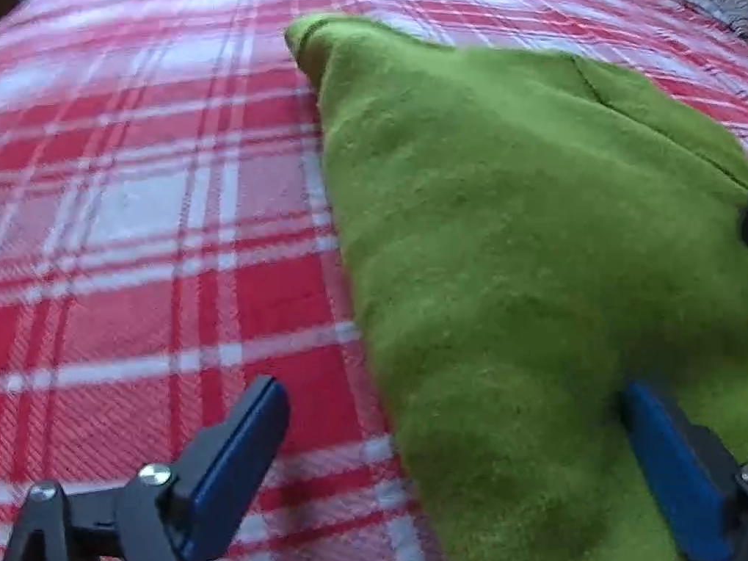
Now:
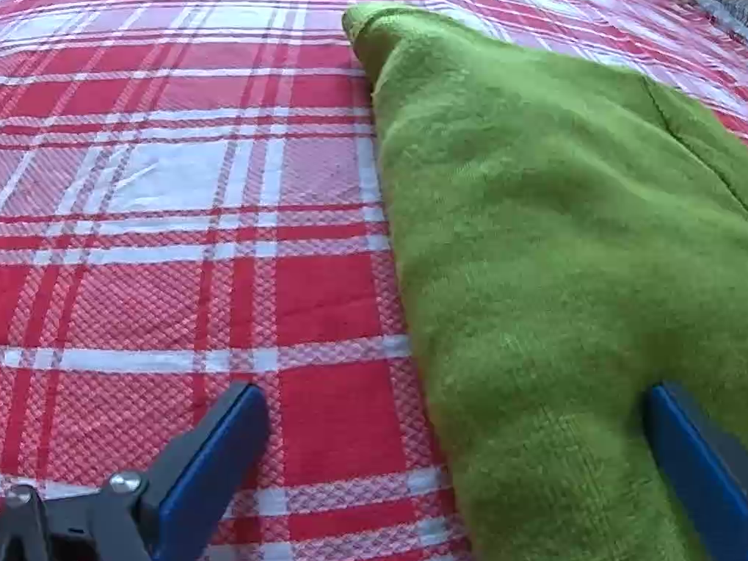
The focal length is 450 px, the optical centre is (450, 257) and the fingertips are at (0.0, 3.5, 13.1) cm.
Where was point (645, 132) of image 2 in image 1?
[577, 109]
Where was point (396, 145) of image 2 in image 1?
[333, 153]
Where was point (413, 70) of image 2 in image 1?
[346, 83]
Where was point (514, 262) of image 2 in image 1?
[459, 254]
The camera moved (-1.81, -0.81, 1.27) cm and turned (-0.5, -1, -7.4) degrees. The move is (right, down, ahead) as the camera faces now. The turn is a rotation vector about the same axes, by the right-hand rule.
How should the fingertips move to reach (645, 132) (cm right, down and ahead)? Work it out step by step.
Same point in image 1: (577, 109)
Lens distortion: too large to triangulate
Depth ≈ 19.7 cm
Right of the camera ≈ 9.4 cm
Down from the camera ≈ -6.0 cm
Offset = (right, down, depth) - fingertips = (9.4, -6.0, 19.7) - (0.0, 3.5, 13.1) = (9.4, -9.5, 6.6) cm
Would the fingertips close on that exact spot? no
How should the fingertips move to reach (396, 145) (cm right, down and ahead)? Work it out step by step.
Same point in image 1: (333, 153)
Lens distortion: too large to triangulate
Depth ≈ 16.0 cm
Right of the camera = (x - centre x) * depth / focal length = (396 - 450) * 16.0 / 450 = -1.9 cm
Down from the camera = (y - centre y) * depth / focal length = (145 - 257) * 16.0 / 450 = -4.0 cm
Offset = (right, down, depth) - fingertips = (-1.9, -4.0, 16.0) - (0.0, 3.5, 13.1) = (-1.9, -7.5, 2.9) cm
Would the fingertips close on that exact spot? no
